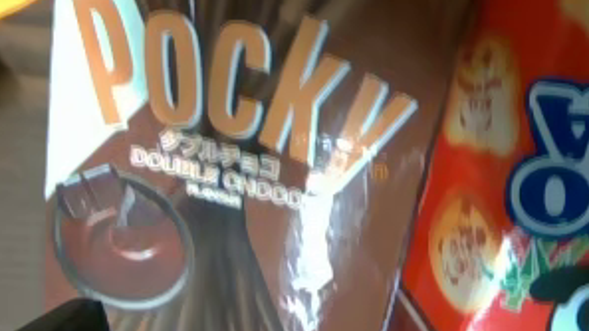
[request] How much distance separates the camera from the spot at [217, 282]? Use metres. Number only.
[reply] 0.13
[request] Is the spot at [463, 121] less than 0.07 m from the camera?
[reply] no
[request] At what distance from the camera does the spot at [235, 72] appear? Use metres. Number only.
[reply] 0.12
